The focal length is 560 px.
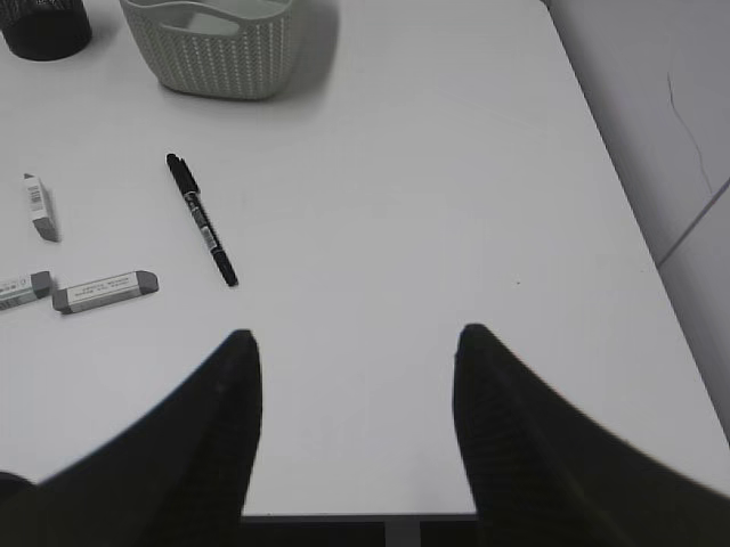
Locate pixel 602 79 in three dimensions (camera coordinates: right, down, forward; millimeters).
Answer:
(236, -173, 564)

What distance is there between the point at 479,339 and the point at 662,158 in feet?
1.44

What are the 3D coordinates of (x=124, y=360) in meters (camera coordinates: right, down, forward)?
(-0.154, 0.070, 0.358)

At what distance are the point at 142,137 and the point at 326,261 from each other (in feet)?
0.67

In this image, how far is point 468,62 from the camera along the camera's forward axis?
58.1 cm

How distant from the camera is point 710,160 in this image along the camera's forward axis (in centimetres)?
42.9

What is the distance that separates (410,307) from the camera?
0.40m

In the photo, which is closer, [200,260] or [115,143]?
[200,260]

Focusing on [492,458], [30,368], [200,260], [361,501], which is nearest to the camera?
[492,458]

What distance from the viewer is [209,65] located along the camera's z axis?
1.572 feet

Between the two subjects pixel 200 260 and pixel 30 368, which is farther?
pixel 200 260

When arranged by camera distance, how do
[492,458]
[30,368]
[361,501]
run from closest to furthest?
1. [492,458]
2. [361,501]
3. [30,368]

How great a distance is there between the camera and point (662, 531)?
56 millimetres

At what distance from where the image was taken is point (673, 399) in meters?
0.37

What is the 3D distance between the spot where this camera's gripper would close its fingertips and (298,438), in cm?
23.5

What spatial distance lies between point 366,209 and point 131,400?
21.8 cm

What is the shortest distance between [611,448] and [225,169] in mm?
429

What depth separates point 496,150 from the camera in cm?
50.2

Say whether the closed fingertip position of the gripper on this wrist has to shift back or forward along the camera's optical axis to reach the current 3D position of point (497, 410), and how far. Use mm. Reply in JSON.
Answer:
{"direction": "back", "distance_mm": 29}

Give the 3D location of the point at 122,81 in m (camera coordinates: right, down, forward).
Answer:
(-0.227, -0.158, 0.524)

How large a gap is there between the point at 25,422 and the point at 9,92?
1.050 ft

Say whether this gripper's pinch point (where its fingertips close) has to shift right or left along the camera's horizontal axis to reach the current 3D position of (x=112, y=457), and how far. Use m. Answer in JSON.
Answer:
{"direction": "left", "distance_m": 0.032}

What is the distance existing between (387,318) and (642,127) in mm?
301

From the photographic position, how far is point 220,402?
0.292ft

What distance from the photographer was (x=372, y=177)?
0.47 m

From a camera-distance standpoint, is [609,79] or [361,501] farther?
[609,79]

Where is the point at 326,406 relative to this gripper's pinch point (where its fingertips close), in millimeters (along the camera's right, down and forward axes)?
(-24, 71, 228)
